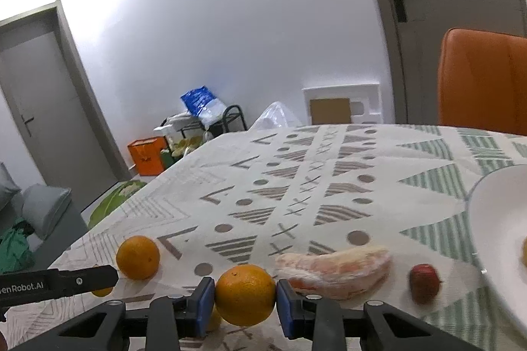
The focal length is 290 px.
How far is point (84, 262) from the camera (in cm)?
30.8
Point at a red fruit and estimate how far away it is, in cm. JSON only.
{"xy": [424, 281], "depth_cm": 15.1}
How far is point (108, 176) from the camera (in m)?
2.66
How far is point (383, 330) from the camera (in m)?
0.07
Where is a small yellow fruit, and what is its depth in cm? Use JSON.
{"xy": [244, 290], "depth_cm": 12.1}
